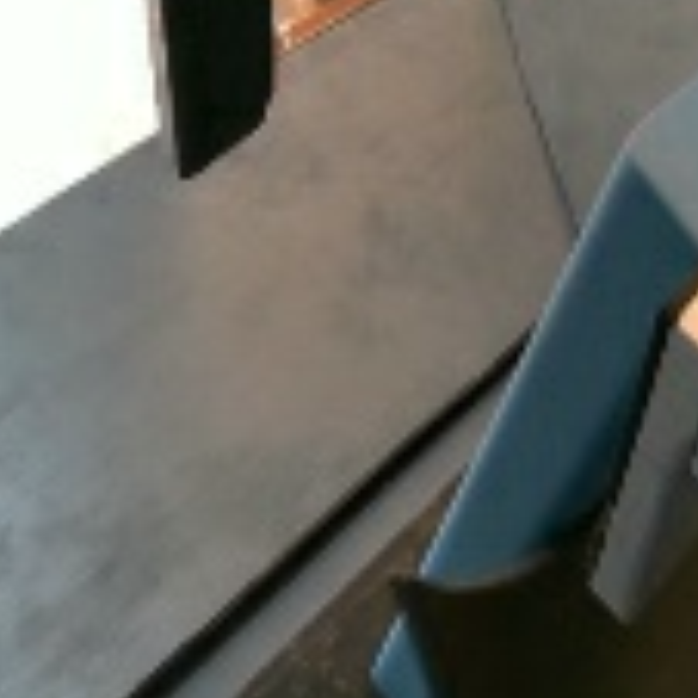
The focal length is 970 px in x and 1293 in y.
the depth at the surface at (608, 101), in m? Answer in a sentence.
Along the camera's viewing axis, the surface at (608, 101) is 0.518 metres out.

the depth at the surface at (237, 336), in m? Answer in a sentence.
Along the camera's viewing axis, the surface at (237, 336) is 0.457 metres out.

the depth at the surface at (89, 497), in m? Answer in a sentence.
Along the camera's viewing axis, the surface at (89, 497) is 0.402 metres out.

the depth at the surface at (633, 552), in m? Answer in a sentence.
Along the camera's viewing axis, the surface at (633, 552) is 0.163 metres out.

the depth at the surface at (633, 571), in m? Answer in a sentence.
Along the camera's viewing axis, the surface at (633, 571) is 0.165 metres out.

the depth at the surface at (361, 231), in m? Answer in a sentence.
Along the camera's viewing axis, the surface at (361, 231) is 0.503 metres out.

